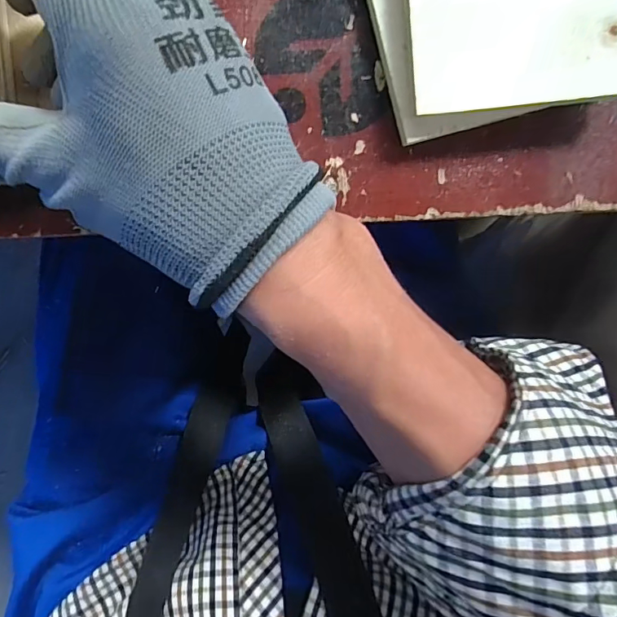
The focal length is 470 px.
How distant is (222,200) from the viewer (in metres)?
0.136

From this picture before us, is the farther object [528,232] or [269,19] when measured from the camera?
[528,232]

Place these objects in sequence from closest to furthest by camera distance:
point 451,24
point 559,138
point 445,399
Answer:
point 445,399 < point 451,24 < point 559,138

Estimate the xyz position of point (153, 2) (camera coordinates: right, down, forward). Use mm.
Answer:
(-44, -87, 121)

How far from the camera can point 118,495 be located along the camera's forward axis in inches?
13.07

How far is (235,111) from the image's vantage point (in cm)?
13.8

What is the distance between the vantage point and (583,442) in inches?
6.92

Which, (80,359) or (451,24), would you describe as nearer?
(451,24)

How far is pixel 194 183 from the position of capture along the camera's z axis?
133 millimetres

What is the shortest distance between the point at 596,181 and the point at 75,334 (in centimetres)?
33.9

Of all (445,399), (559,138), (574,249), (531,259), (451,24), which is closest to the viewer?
(445,399)

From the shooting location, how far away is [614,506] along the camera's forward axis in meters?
0.170

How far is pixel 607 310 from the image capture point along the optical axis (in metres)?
0.462

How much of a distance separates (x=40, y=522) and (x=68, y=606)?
0.198 feet

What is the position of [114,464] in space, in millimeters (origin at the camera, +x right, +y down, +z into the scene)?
(-141, 112, 336)

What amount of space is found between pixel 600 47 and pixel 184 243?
0.615ft

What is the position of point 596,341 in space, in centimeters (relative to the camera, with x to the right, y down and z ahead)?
(26.7, 2.8, 46.9)

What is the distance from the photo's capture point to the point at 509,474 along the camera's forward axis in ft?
0.538

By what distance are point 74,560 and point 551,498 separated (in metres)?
0.312

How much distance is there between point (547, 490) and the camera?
6.45 inches

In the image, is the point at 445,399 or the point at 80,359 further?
the point at 80,359

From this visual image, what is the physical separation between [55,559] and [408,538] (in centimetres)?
26.7

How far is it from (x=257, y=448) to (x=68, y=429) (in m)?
0.141
